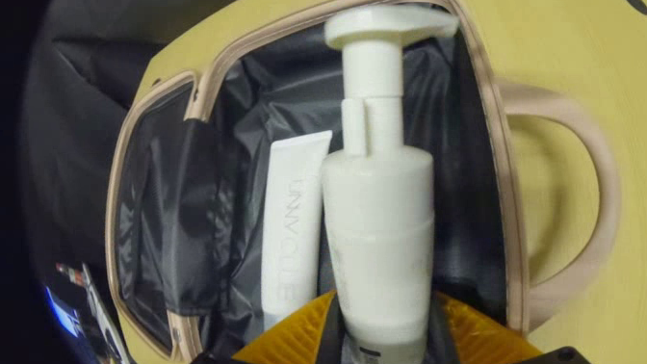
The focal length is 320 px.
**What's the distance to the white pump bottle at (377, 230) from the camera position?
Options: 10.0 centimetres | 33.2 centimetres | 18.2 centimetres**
10.0 centimetres

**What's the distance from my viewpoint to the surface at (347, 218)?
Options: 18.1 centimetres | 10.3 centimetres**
10.3 centimetres

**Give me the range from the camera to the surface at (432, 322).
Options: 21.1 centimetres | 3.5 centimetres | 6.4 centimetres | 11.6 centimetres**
11.6 centimetres

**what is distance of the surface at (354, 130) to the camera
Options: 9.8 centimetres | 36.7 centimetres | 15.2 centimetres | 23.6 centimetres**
9.8 centimetres

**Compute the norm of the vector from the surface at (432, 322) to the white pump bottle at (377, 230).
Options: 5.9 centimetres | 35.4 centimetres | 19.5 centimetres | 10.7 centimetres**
5.9 centimetres

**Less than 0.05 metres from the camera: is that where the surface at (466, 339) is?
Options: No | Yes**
No

